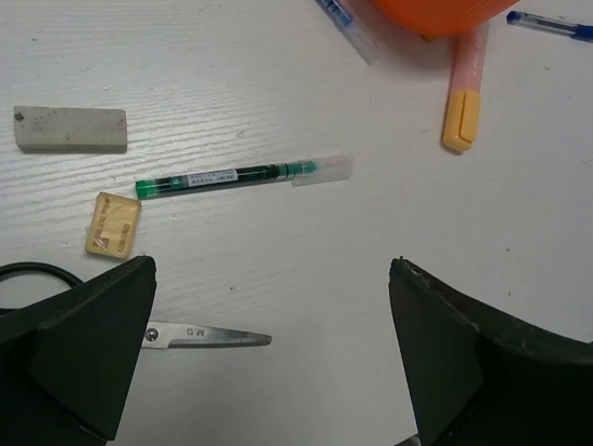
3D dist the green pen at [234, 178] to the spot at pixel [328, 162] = 66 mm
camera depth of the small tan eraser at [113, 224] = 223 mm
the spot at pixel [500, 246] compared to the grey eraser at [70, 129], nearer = the grey eraser at [70, 129]
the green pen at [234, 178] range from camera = 256 mm
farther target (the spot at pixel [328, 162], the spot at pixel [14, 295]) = the spot at pixel [328, 162]
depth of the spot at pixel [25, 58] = 223 mm
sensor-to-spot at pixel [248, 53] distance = 274 mm
